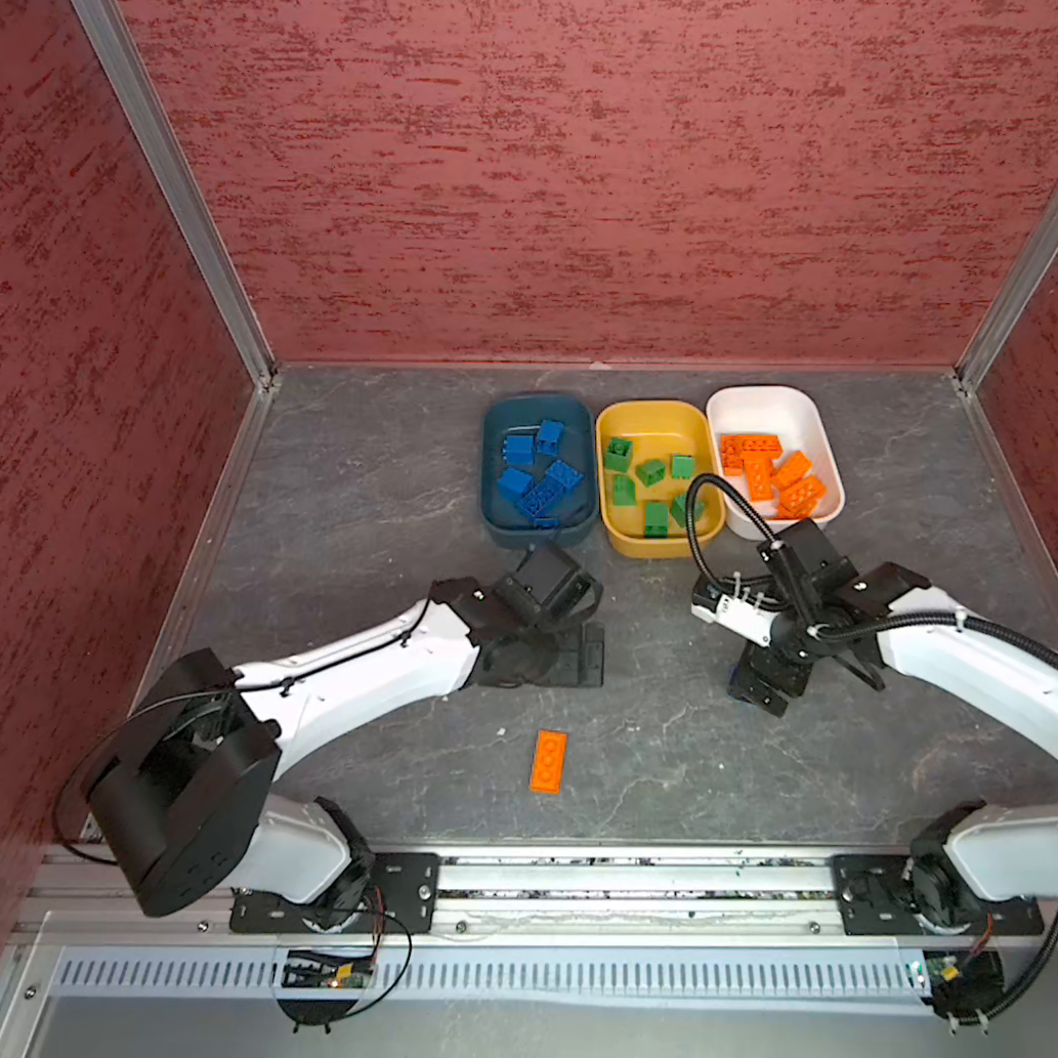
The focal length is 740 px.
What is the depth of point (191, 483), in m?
1.073
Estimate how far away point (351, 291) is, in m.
1.162
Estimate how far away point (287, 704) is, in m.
0.466
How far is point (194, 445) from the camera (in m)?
1.078
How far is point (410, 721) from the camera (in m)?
0.878
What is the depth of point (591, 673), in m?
0.779
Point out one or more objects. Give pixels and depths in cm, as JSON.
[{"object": "orange lego", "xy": [549, 753], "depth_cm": 84.4}]
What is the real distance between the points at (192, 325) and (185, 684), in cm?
75.4
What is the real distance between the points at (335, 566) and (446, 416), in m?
0.294
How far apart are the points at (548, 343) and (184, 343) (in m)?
0.541
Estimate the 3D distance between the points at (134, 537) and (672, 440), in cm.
73.7
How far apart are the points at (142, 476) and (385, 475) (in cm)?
31.0
